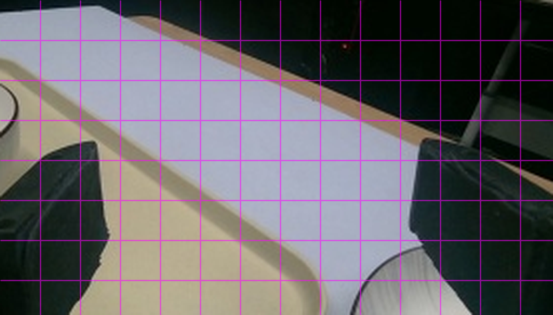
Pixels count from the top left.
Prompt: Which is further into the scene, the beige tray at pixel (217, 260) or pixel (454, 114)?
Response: Pixel (454, 114) lies farther out.

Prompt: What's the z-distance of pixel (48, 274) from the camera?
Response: 0.065 m, roughly.

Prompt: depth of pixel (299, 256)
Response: Roughly 0.233 m from the viewpoint.

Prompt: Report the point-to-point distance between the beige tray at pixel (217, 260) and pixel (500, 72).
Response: It's about 1.513 m.

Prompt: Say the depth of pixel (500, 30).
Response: It's 1.612 m away.

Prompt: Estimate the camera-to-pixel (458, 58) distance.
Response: Maybe 1.706 m.

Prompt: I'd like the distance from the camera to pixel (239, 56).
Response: About 0.613 m from the camera.

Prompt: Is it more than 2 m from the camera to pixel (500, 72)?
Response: Nope.

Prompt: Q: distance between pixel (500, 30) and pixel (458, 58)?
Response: 0.159 m

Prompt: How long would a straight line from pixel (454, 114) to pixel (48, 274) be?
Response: About 1.866 m, straight-line.

